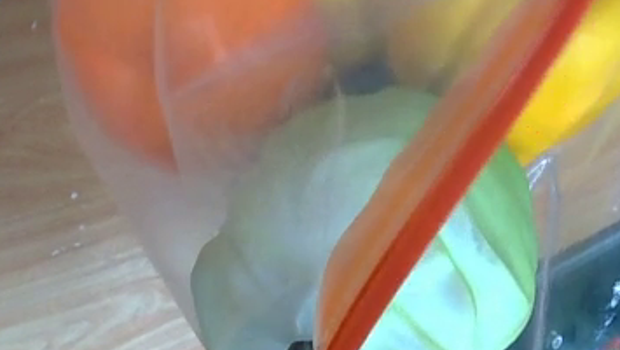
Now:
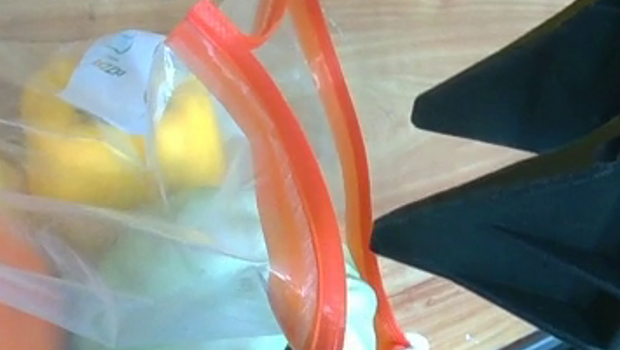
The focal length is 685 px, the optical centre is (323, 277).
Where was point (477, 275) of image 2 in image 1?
moved
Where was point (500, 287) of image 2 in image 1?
moved
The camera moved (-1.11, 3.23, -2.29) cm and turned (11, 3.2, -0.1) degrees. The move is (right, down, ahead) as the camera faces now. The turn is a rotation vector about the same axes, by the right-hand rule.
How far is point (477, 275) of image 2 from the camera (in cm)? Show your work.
Same point in image 1: it moved, so can't triangulate
Depth by eye ≈ 21.0 cm
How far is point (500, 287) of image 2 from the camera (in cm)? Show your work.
Same point in image 1: it moved, so can't triangulate
Depth by eye ≈ 20.8 cm
